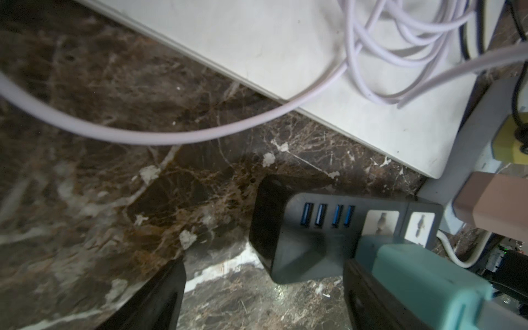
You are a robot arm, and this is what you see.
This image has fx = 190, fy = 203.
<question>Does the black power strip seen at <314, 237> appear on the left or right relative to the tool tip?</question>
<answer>Right.</answer>
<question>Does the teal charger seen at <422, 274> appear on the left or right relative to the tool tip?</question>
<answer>Right.</answer>
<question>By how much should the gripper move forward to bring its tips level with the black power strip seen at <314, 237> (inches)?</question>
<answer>Approx. 0.4 inches.</answer>
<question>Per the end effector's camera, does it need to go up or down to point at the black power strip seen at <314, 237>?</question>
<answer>Up.</answer>
